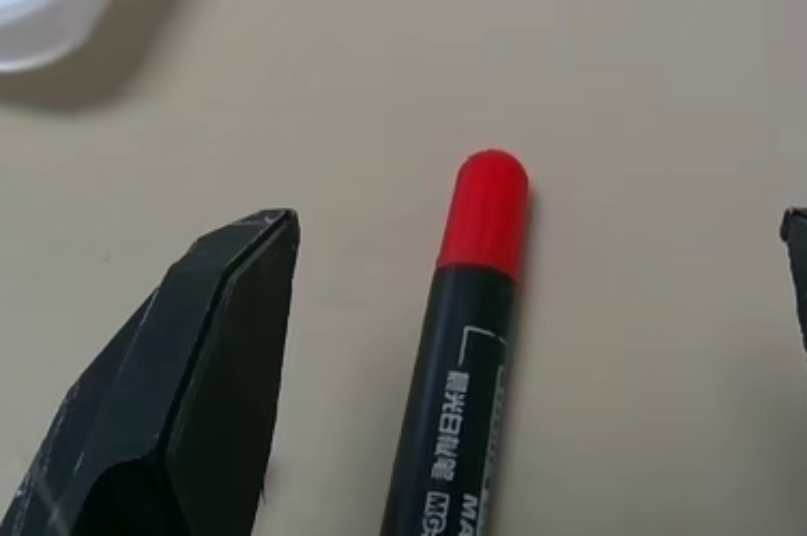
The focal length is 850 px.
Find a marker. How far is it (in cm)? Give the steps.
Position in the image: (456, 363)
Endpoints: (420, 346), (507, 358)
Apparent size = √((507 - 420)² + (358 - 346)²) = 88 px
Physical size ≈ 1.7 cm
Depth = focal length · physical size / apparent size = 850 · 1.7 / 88 = 16.4 cm
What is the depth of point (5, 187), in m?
0.187
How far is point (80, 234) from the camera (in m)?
0.183
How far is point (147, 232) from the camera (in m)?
0.185
